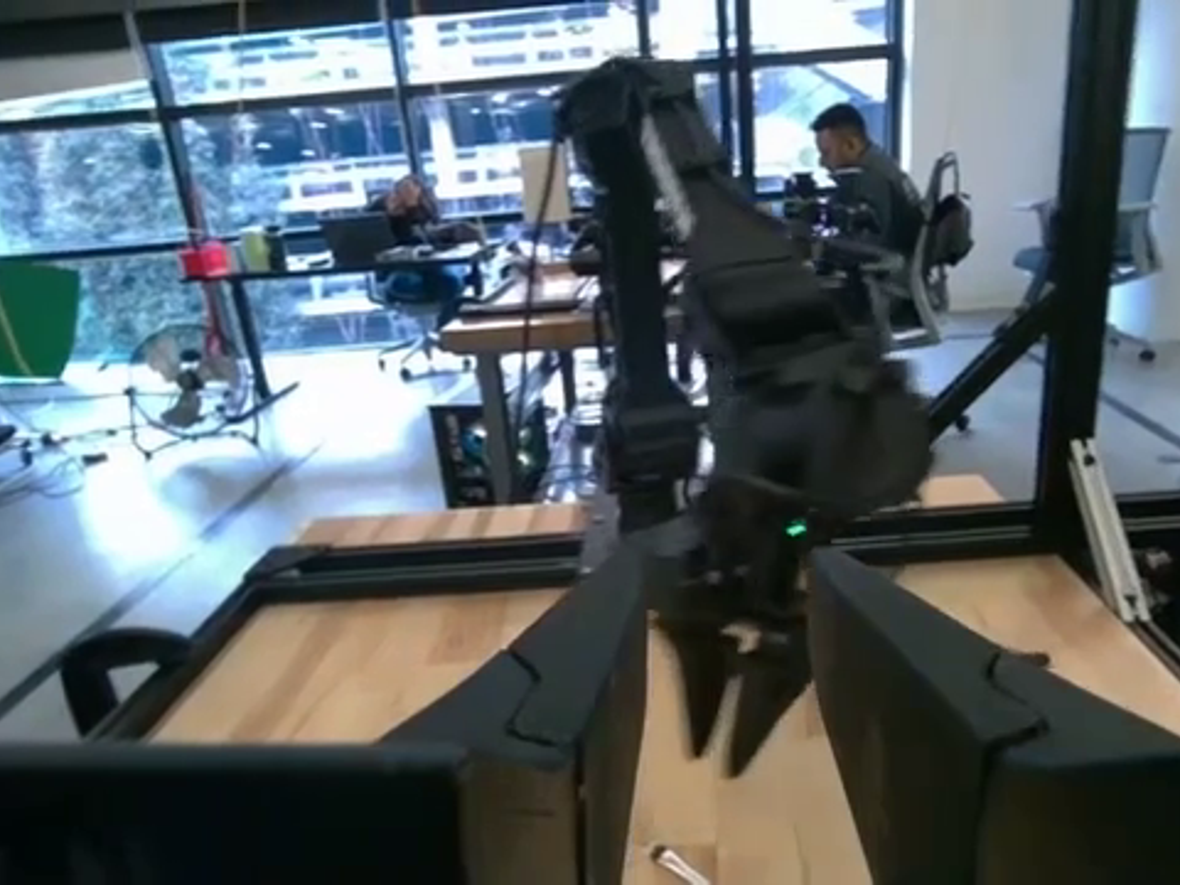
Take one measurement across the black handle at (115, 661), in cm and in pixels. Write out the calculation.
Real size ≈ 8.3 cm
Endpoints: (67, 698), (158, 630)
Size in the image = √((158 - 67)² + (698 - 630)²) = 114 px
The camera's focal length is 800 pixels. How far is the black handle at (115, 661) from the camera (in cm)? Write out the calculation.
Distance from the camera = focal length · real size / size in the image = 800 · 8.3 / 114 = 58.2 cm
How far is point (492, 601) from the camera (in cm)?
71.4
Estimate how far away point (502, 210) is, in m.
4.26
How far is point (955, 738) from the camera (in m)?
0.07
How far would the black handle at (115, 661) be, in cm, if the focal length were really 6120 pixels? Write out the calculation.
Distance from the camera = focal length · real size / size in the image = 6120 · 8.3 / 114 = 445.6 cm
